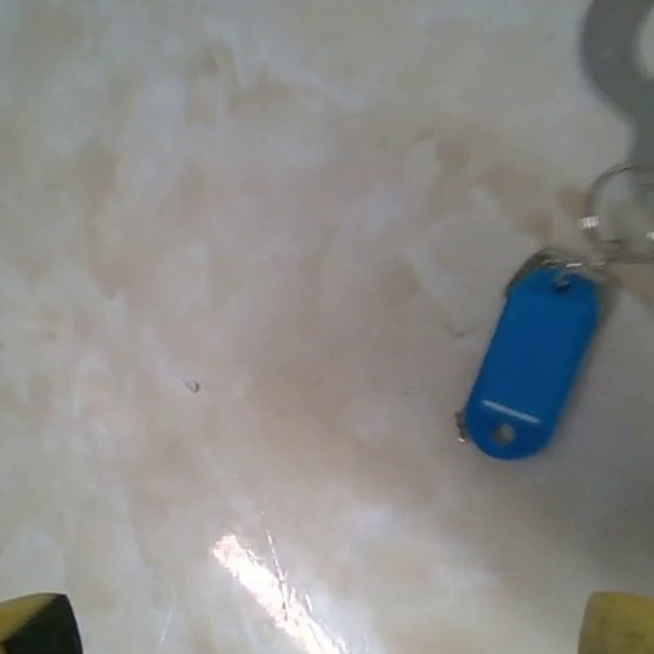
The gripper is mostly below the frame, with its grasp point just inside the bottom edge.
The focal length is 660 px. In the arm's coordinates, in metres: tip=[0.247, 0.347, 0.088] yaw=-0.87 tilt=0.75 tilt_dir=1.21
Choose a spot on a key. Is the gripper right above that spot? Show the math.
Key: at (551, 311)
Going straight down, the gripper lands at: (456, 577)
Error right in the picture: about 0.027 m
Error up in the picture: about 0.063 m
Picture right, in the arm's axes = (cos(yaw), sin(yaw)) = (cos(-0.87), sin(-0.87)) = (0.645, -0.764)
Picture up, in the arm's axes = (-sin(yaw), cos(yaw)) = (0.764, 0.645)
Move = error right * picture right + error up * picture up = 0.027 * (0.645, -0.764) + 0.063 * (0.764, 0.645) = (0.066, 0.020) m
Goal = tip + move = (0.247, 0.347) + (0.066, 0.020) = (0.313, 0.367) m
Distance to move = sqrt(0.066^2 + 0.020^2) = 0.069 m
Lined up (within 0.02 m)? 0.069 >= 0.02, so no
